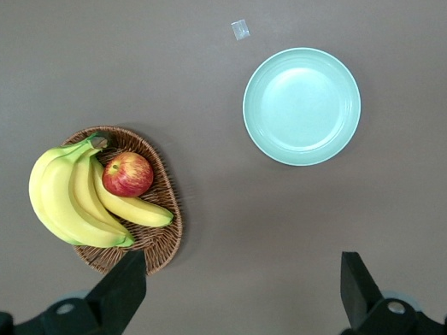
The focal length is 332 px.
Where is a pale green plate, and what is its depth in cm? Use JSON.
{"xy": [302, 106], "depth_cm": 57.4}
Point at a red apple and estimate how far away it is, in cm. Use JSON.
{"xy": [126, 173], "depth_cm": 52.5}
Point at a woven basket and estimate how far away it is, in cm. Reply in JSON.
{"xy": [164, 190], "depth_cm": 57.4}
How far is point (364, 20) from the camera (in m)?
0.558
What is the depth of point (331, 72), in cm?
56.3
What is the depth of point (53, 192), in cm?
48.1
